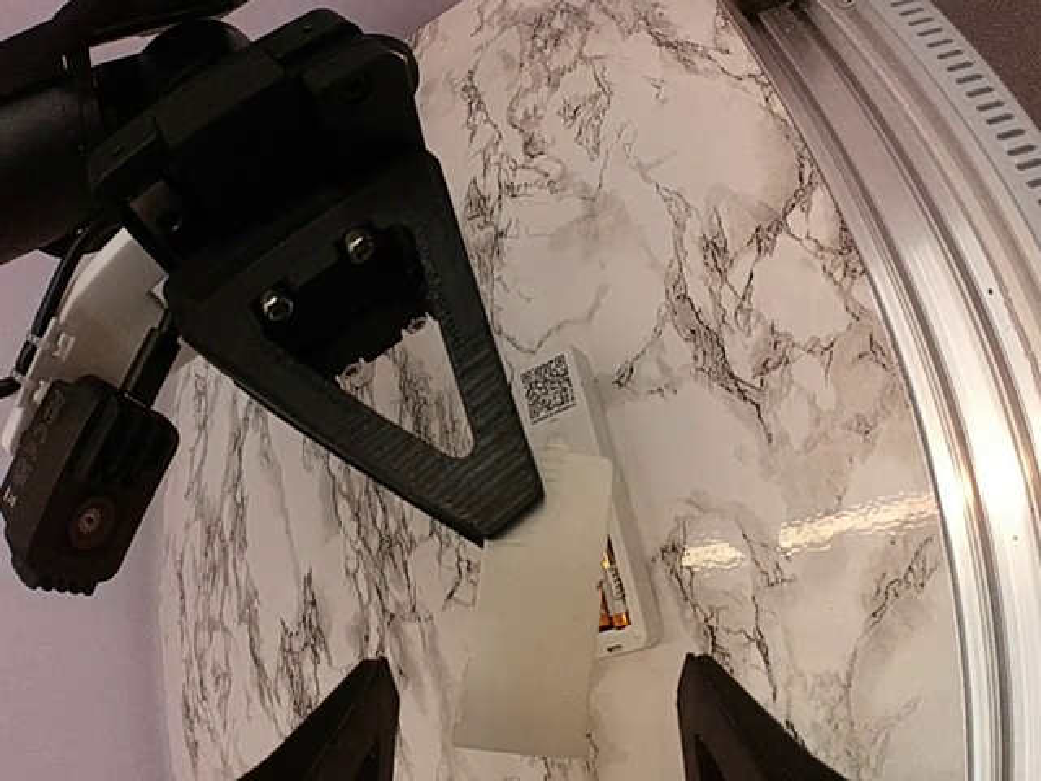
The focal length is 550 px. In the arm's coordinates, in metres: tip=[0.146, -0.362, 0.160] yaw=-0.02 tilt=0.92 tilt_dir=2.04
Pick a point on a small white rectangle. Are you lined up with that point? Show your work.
Small white rectangle: pixel (529, 674)
Where the gripper would land if lowered vertically: (536, 687)
Offset right in the image: about -0.001 m
Offset up in the image: about 0.003 m
Image right, in the arm's axes = (cos(yaw), sin(yaw)) = (cos(-0.02), sin(-0.02)) = (1.000, -0.020)
Image up, in the arm's axes = (-sin(yaw), cos(yaw)) = (0.020, 1.000)
Move = offset right * image right + offset up * image up = -0.001 * (1.000, -0.020) + 0.003 * (0.020, 1.000) = (-0.001, 0.003) m
Goal = tip + move = (0.146, -0.362) + (-0.001, 0.003) = (0.145, -0.359) m
Length of the move = sqrt((-0.001)^2 + 0.003^2) = 0.003 m
Lined up (within 0.02 m)? 0.003 < 0.02, so yes
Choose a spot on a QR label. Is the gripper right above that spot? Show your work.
QR label: pixel (547, 386)
Where the gripper would land if lowered vertically: (536, 687)
Offset right in the image: about -0.070 m (measured parallel to the ground, though from here the point appears right of the landing spot)
Offset up in the image: about 0.118 m
Image right, in the arm's axes = (cos(yaw), sin(yaw)) = (cos(-0.02), sin(-0.02)) = (1.000, -0.020)
Image up, in the arm's axes = (-sin(yaw), cos(yaw)) = (0.020, 1.000)
Move = offset right * image right + offset up * image up = -0.070 * (1.000, -0.020) + 0.118 * (0.020, 1.000) = (-0.068, 0.119) m
Goal = tip + move = (0.146, -0.362) + (-0.068, 0.119) = (0.078, -0.243) m
Length of the move = sqrt((-0.068)^2 + 0.119^2) = 0.137 m
Lined up (within 0.02 m)? 0.137 >= 0.02, so no
